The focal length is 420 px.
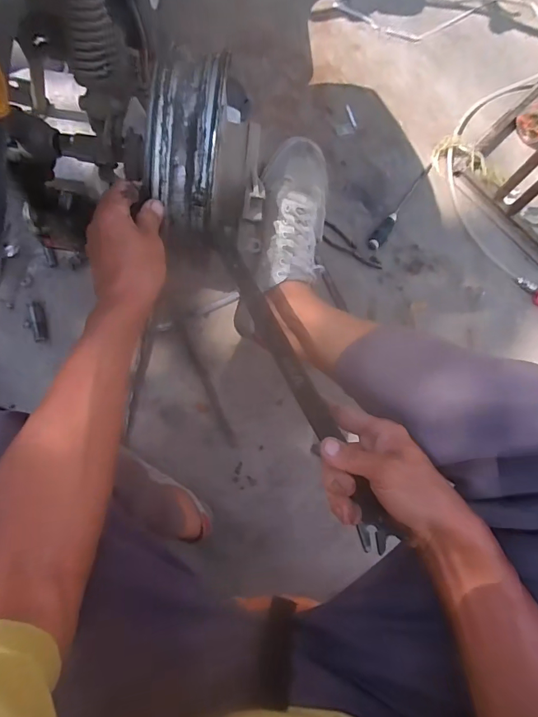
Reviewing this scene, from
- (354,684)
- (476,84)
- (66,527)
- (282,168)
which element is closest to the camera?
(66,527)

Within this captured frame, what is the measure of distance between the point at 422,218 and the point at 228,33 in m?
0.653

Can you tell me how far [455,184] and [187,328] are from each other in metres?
0.706

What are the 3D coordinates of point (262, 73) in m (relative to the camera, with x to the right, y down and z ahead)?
(-0.014, -0.672, 1.047)

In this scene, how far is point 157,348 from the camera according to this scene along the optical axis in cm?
83.3

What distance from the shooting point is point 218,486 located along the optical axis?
2.607 feet

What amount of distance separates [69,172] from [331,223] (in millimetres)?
535

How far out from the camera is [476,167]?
3.272ft

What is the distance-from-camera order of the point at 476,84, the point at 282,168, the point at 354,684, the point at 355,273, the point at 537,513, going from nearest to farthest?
the point at 537,513, the point at 354,684, the point at 282,168, the point at 355,273, the point at 476,84

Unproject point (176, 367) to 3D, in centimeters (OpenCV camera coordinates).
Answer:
(-18.1, 1.9, 83.1)

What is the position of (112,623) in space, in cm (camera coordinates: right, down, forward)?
(-13.6, 23.1, 35.9)

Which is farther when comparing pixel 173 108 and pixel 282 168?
pixel 282 168

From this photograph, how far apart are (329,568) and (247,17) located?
50.11 inches

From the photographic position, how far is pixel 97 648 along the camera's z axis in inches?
13.42

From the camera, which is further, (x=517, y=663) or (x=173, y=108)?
(x=173, y=108)

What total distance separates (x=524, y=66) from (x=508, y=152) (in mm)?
253

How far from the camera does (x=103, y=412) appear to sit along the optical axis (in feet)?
1.150

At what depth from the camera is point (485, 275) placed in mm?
967

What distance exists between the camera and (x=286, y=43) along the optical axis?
1054mm

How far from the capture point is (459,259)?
982 millimetres

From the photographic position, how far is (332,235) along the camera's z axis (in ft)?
3.138

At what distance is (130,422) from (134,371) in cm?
9.8

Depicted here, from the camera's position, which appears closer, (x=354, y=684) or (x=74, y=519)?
(x=74, y=519)
